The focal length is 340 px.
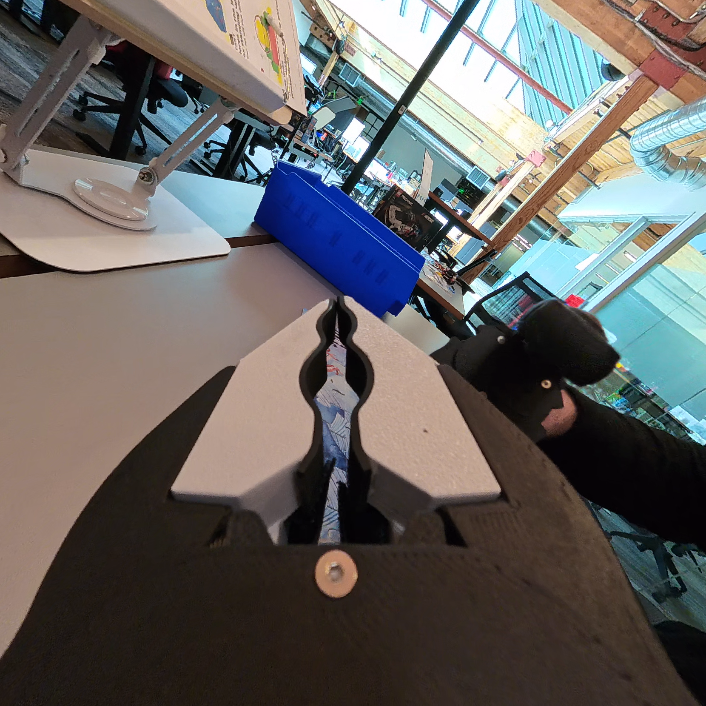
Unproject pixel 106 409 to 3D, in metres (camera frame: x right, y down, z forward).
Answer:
(-0.137, 0.030, 0.185)

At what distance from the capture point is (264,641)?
0.04 meters

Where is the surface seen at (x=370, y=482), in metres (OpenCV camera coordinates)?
(0.003, 0.026, 0.072)

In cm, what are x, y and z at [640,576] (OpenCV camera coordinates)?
(189.3, 145.6, 244.4)

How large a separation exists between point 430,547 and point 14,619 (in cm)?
15.5

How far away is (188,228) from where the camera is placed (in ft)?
1.25

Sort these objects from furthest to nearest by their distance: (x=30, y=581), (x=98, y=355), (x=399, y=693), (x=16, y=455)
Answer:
(x=98, y=355) > (x=16, y=455) > (x=30, y=581) > (x=399, y=693)

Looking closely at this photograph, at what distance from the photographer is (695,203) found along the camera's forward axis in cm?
357.2

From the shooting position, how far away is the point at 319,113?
2926mm

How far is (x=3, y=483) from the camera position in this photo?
0.14 metres

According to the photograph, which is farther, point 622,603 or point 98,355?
point 98,355

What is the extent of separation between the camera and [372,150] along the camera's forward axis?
4.692 feet

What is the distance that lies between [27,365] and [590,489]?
48.8 centimetres

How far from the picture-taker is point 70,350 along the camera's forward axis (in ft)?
0.64

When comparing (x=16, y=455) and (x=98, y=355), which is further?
(x=98, y=355)

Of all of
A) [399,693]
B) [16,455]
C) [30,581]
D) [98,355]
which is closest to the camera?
[399,693]

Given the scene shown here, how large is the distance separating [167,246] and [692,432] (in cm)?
433.2

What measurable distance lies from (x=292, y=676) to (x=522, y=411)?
9.17 inches

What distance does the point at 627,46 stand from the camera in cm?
298.8

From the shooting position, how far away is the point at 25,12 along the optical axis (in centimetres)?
284.1

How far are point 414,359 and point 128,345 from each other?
21.0 centimetres

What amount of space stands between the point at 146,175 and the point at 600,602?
1.557ft

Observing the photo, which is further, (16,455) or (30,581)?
(16,455)
